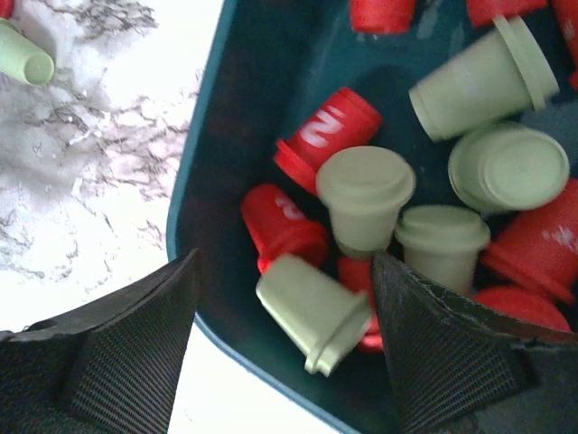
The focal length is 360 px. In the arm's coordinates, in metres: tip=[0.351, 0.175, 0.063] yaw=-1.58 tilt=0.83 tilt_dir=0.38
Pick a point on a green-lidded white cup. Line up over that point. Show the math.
Green-lidded white cup: pixel (326, 318)
Where the gripper would land: (277, 262)
Offset right in the picture ≈ 0.026 m
Offset up in the picture ≈ -0.015 m
Picture right, in the arm's axes = (cos(yaw), sin(yaw)) = (cos(-1.58), sin(-1.58)) = (-0.009, -1.000)
Picture up, in the arm's axes = (-sin(yaw), cos(yaw)) = (1.000, -0.009)
Move = offset right × picture right + offset up × picture up = 0.026 × (-0.009, -1.000) + (-0.015) × (1.000, -0.009) = (-0.015, -0.026) m
New position = tip + move = (0.351, 0.175) + (-0.015, -0.026) = (0.336, 0.149) m
Distance to move = √((-0.015)² + (-0.026)²) = 0.030 m
Lined up to begin with (within 0.02 m)? 0.030 ≥ 0.02, so no
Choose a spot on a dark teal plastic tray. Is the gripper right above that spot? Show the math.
Dark teal plastic tray: pixel (284, 53)
Where the gripper would land: (277, 262)
Offset right in the picture ≈ -0.001 m
Offset up in the picture ≈ 0.086 m
Picture right, in the arm's axes = (cos(yaw), sin(yaw)) = (cos(-1.58), sin(-1.58)) = (-0.009, -1.000)
Picture up, in the arm's axes = (-sin(yaw), cos(yaw)) = (1.000, -0.009)
Move = offset right × picture right + offset up × picture up = -0.001 × (-0.009, -1.000) + 0.086 × (1.000, -0.009) = (0.086, 0.000) m
New position = tip + move = (0.351, 0.175) + (0.086, 0.000) = (0.437, 0.175) m
Distance to move = √(0.086² + 0.000²) = 0.086 m
Lined up (within 0.02 m)? 0.086 ≥ 0.02, so no
